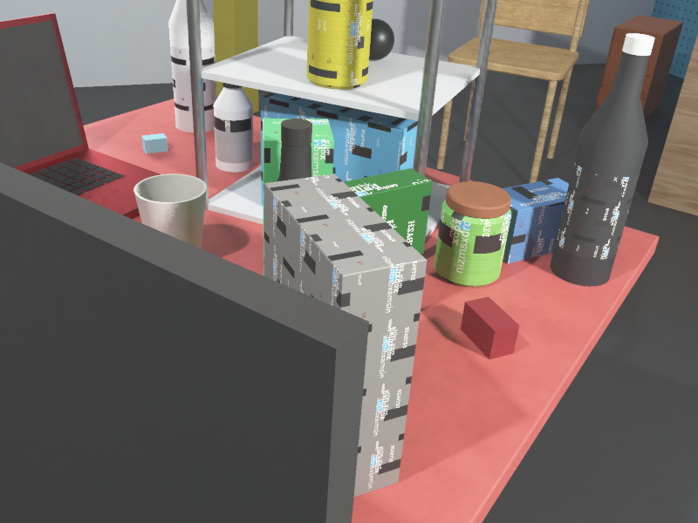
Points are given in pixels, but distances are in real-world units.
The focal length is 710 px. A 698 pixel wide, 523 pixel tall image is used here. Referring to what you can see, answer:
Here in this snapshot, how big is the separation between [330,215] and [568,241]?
0.449 meters

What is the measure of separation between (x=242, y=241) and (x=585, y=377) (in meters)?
1.158

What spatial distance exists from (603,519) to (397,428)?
1.026 m

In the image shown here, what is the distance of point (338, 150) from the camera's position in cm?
91.2

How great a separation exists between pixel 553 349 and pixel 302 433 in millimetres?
568

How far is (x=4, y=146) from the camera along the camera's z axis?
3.406ft

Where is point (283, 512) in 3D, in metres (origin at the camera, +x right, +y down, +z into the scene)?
(-0.027, 0.103, 0.289)

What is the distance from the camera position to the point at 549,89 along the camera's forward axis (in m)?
2.575

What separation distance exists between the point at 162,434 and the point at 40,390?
9.9 centimetres

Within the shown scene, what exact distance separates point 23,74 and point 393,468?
0.826 meters

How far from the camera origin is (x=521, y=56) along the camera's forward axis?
8.954ft

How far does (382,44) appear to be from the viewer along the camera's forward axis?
3.216 feet

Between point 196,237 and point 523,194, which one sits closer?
point 196,237

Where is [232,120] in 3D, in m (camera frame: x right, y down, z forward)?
(-0.181, -0.219, 1.095)

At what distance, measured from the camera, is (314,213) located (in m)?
0.536

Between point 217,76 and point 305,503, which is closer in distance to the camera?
point 305,503

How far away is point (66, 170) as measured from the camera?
107.6 cm

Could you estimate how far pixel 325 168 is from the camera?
73.8cm

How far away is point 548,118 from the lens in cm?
262.6

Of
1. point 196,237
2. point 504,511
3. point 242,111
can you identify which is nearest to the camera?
point 196,237

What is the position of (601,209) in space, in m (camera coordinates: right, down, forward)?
(0.300, -0.062, 0.838)

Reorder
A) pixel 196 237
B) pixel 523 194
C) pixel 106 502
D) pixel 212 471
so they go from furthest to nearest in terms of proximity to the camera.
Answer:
1. pixel 523 194
2. pixel 196 237
3. pixel 106 502
4. pixel 212 471

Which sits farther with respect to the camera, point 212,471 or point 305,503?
point 212,471
